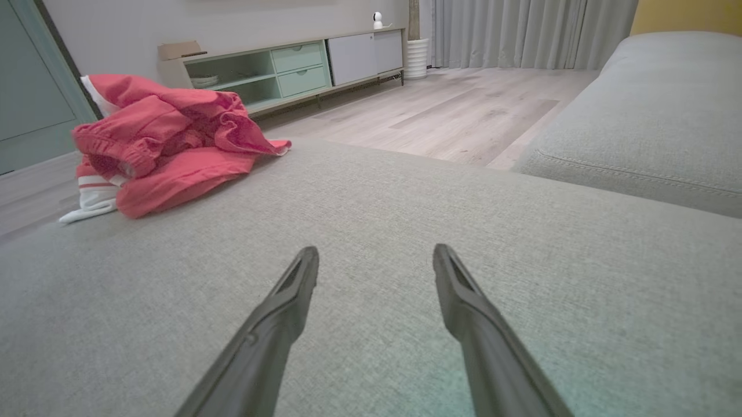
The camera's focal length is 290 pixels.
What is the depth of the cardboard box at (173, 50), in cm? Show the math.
Physical size ≈ 22.8 cm
Endpoints: (158, 53), (199, 45)
Apparent size = √((199 - 158)² + (53 - 45)²) = 42 px
Distance = focal length × physical size / apparent size = 290 × 22.8 / 42 = 157.4 cm
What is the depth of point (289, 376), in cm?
12.6
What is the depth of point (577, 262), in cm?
15.7
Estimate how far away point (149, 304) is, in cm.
17.9
